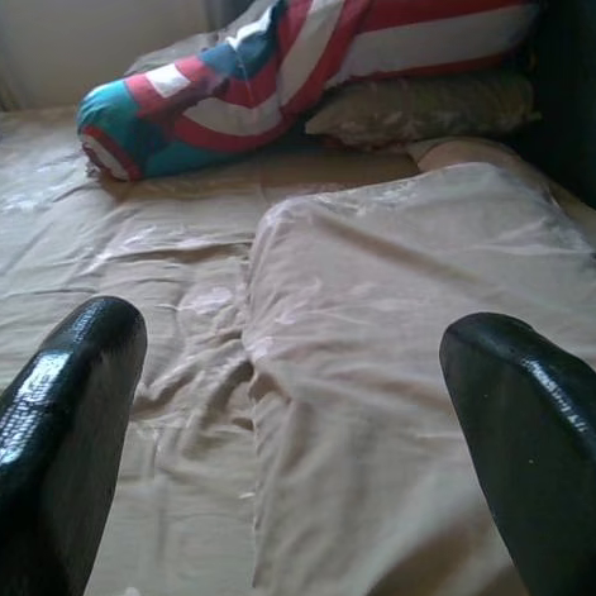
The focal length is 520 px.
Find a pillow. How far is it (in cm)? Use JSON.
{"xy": [370, 114], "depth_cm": 91.9}
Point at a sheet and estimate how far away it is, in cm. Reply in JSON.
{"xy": [372, 513], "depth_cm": 32.6}
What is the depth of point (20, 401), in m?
0.065
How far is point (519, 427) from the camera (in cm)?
7.7
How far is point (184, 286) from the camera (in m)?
0.756
